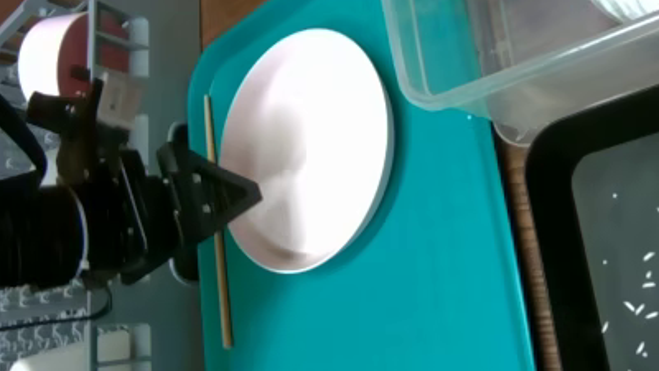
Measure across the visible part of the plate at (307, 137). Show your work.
Actual span ~ 18.7 cm
Edge pixels: (306, 30), (306, 269)
Span in the image = 269 - 30 = 239 px
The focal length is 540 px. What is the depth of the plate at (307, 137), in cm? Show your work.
Depth = focal length * actual span / span in the image = 540 * 18.7 / 239 = 42.3 cm
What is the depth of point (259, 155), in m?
0.454
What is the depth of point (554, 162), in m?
0.284
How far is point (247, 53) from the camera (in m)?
0.487
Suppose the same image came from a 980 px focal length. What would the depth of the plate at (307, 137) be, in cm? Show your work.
Depth = focal length * actual span / span in the image = 980 * 18.7 / 239 = 76.7 cm
